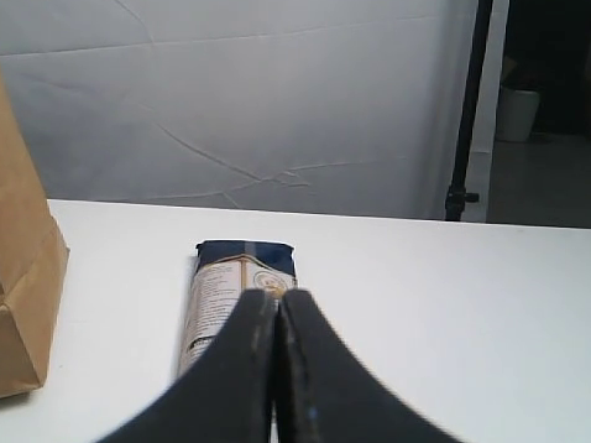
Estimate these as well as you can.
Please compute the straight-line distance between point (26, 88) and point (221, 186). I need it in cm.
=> About 36.0 cm apart.
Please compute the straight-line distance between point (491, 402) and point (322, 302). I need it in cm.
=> About 17.4 cm apart.
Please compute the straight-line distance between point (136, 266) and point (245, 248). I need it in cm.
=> About 11.4 cm apart.
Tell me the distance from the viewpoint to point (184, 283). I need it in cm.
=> The depth is 60.0 cm.
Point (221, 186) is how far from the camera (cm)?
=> Looks like 105.7 cm.
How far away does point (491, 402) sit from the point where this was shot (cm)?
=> It's about 46.9 cm away.
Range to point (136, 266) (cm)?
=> Close to 62.5 cm.
